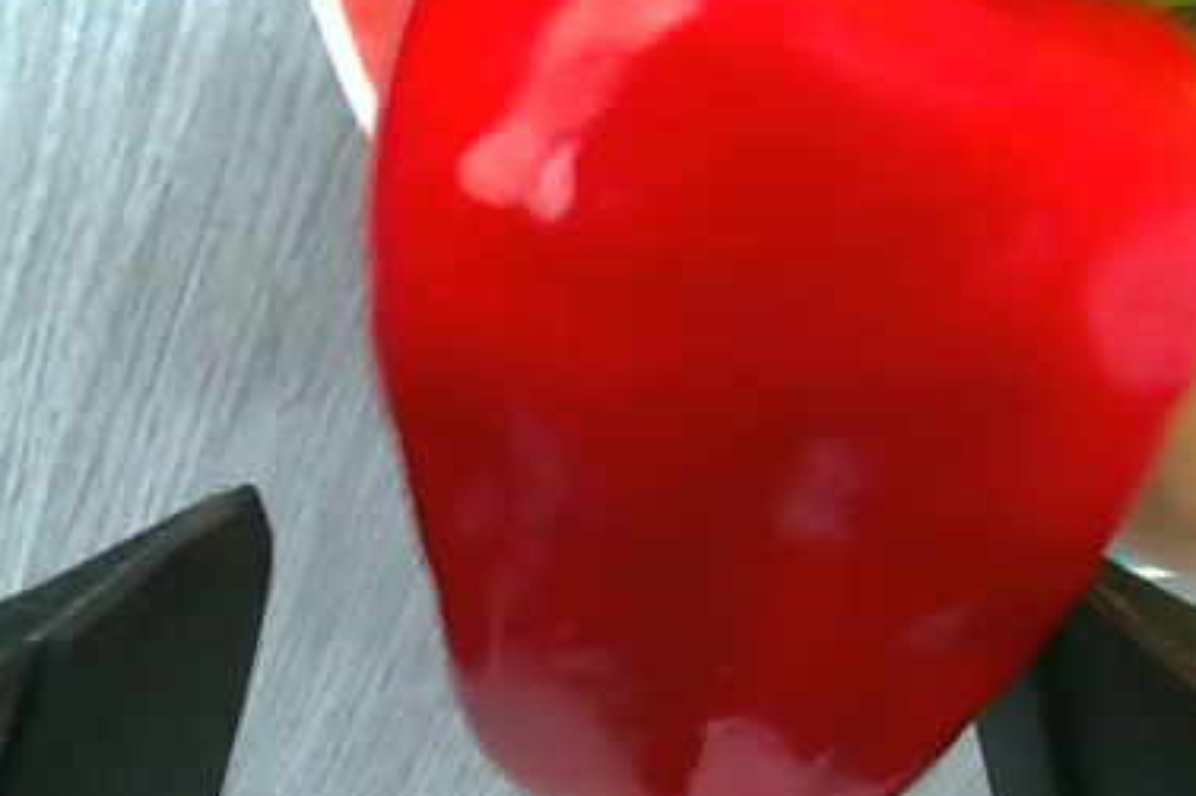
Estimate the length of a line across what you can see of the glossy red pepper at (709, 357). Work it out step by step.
Physical size: about 6.7 cm
Edges: (373, 245), (1132, 498)
Apparent size = sqrt((1132 - 373)^2 + (498 - 245)^2) = 800 px
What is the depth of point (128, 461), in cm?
18.5
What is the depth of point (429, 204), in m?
0.09
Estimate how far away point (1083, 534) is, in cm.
10.7
